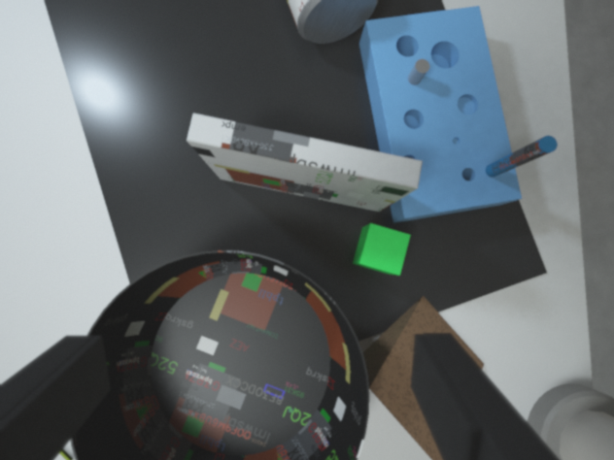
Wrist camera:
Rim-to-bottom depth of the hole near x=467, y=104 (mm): 6
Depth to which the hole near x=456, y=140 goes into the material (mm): 3
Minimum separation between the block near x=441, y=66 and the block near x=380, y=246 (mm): 12
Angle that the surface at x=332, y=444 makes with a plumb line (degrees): 9
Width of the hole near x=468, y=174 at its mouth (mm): 12
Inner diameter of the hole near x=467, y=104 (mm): 18
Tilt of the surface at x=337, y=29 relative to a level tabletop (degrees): 90
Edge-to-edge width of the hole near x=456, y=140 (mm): 7
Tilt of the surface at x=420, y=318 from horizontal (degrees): 38
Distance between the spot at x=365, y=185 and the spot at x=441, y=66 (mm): 171
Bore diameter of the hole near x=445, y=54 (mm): 25
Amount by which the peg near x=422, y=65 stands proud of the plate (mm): 20
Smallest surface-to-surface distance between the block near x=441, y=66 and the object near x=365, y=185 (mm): 5
